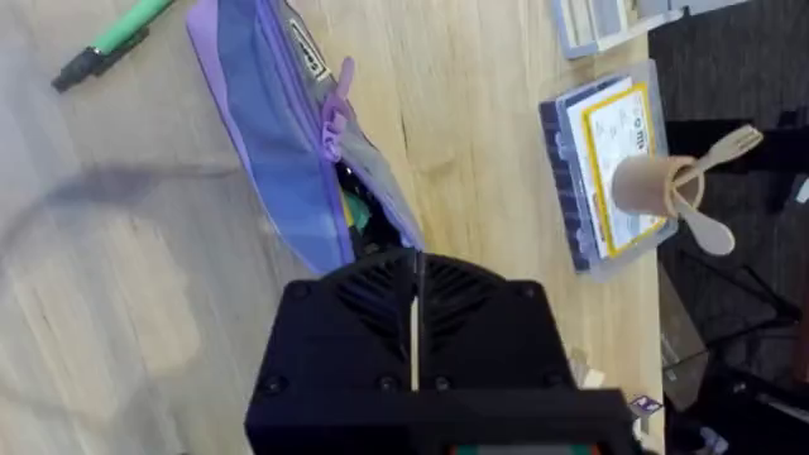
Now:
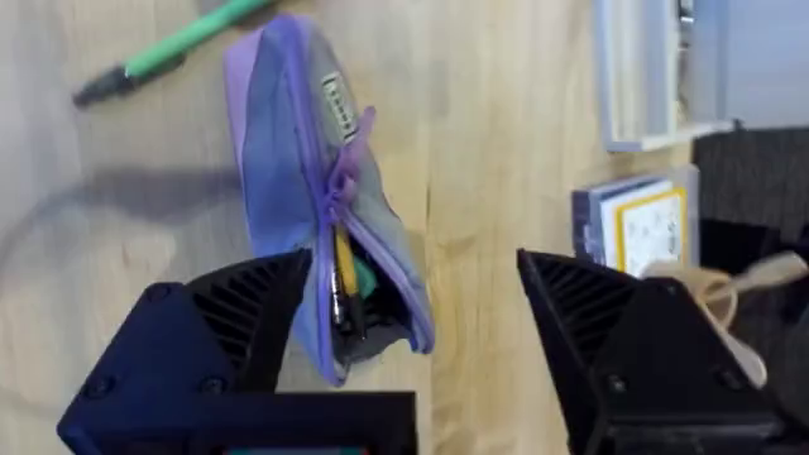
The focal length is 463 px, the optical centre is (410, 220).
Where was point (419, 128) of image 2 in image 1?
[382, 64]
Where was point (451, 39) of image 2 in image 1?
out of view
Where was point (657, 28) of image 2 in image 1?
out of view
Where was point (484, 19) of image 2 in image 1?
out of view
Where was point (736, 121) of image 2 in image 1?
[685, 9]
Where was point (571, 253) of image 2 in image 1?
[548, 163]
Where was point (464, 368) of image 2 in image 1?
hidden
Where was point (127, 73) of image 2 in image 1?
[97, 53]
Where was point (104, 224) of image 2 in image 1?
[108, 199]
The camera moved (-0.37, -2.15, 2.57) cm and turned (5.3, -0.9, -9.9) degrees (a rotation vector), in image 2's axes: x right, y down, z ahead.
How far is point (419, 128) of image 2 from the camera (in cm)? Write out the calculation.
Same point in image 1: (382, 64)
Lens distortion: small
Corrected for the turn = (382, 64) rotated by (-5.3, 0.9, 9.9) degrees = (413, 108)
Parallax in y = 108 − 128 = -20 px
Pixels from centre = 108 − 220 = -112 px
Depth = (focal length × move down − pixels from centre × move ahead) / parallax = (463 × (-2.15) − (-112) × 2.57) / (-20) = (-995.45 − (-287.84)) / (-20) = -707.61 / (-20) = 35.4 cm
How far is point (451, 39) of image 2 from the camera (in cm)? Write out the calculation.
Same point in image 1: out of view, so can't triangulate
Depth by eye ≈ 35.7 cm
